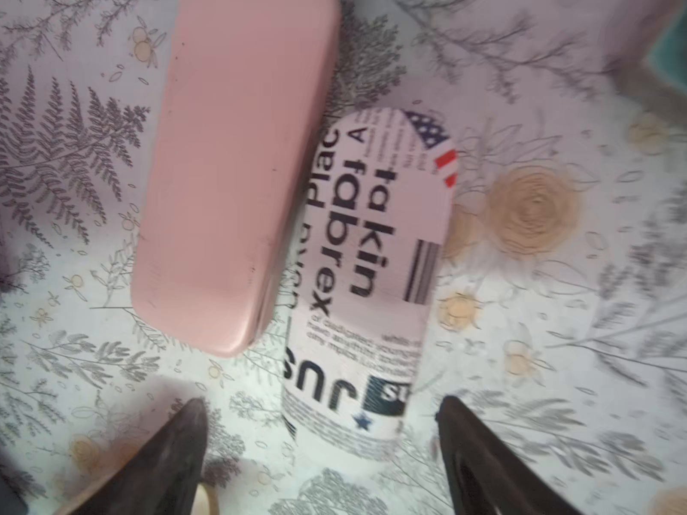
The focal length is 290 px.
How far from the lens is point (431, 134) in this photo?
100 millimetres

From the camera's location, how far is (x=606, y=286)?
144 mm

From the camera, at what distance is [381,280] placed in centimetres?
10.5

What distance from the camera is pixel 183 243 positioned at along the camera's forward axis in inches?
5.04

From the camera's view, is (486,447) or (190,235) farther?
(190,235)

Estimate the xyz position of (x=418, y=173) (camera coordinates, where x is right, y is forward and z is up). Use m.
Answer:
(0.025, 0.101, 0.027)

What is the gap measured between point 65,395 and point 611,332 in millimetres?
312

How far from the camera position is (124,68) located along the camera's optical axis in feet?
0.472

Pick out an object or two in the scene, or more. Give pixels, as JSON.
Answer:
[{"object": "printed glasses case", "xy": [364, 286]}]

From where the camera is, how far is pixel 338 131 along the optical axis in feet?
0.359

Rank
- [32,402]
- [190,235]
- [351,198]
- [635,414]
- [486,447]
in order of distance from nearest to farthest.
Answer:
[486,447], [351,198], [190,235], [635,414], [32,402]

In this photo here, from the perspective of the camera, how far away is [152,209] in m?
0.127

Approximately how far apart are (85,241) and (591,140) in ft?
0.878

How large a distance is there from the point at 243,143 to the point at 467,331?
13.5 cm

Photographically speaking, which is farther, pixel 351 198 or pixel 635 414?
pixel 635 414

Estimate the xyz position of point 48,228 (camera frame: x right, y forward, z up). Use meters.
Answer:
(-0.176, 0.158, 0.016)

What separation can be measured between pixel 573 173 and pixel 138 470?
0.188 metres

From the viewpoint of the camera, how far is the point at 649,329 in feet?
0.475
